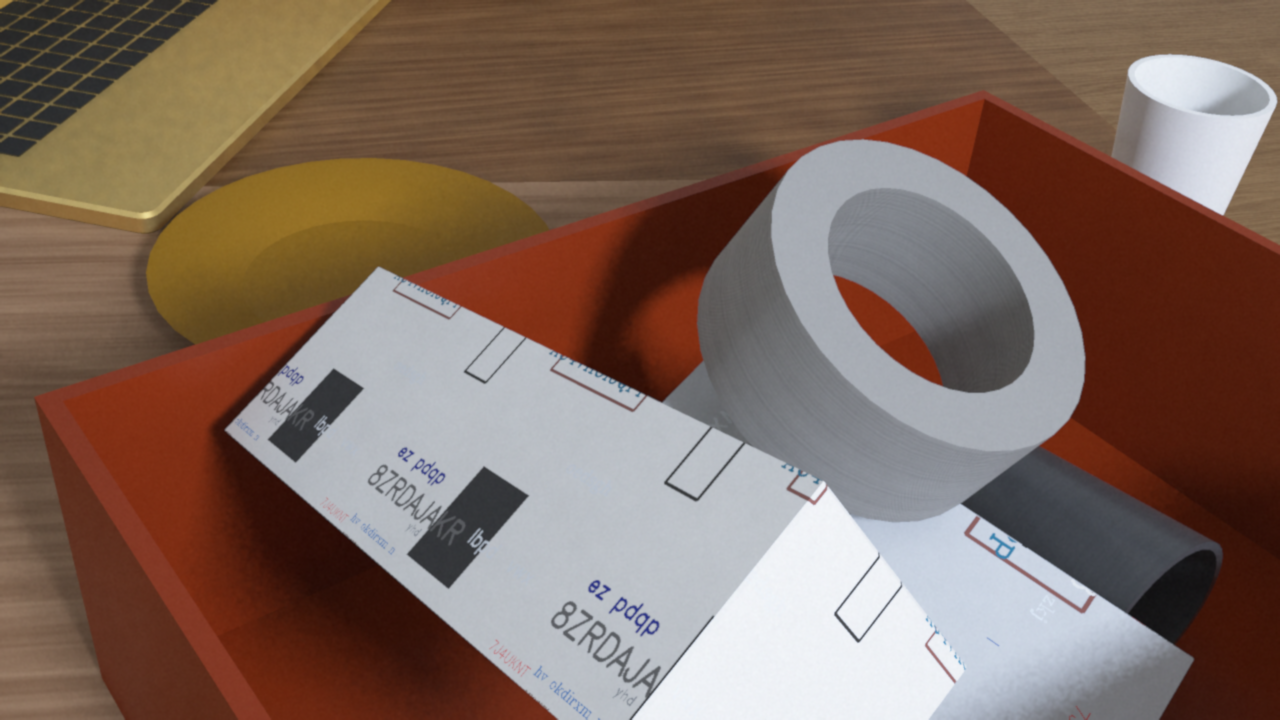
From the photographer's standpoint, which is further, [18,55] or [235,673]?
[18,55]

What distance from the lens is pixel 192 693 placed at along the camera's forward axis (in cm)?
35.0

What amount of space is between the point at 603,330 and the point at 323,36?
1.374ft

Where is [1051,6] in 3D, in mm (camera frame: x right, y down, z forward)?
(979, -841, 3356)

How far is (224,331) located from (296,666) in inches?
7.36

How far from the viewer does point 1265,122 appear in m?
0.629

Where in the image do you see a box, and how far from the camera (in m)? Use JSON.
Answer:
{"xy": [590, 526], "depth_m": 0.305}

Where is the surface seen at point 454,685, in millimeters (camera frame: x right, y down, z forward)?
(-63, 110, 476)

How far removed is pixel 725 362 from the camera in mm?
434

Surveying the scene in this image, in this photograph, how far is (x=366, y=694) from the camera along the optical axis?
0.470 metres

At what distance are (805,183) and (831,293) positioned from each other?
4.1cm

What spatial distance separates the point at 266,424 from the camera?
1.345ft

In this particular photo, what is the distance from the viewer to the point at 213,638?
334 millimetres

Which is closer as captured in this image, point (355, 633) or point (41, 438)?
point (355, 633)

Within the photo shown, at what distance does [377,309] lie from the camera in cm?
41.9

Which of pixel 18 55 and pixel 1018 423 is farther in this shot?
pixel 18 55

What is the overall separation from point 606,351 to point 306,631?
0.148m

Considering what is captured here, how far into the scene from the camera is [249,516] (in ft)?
1.529
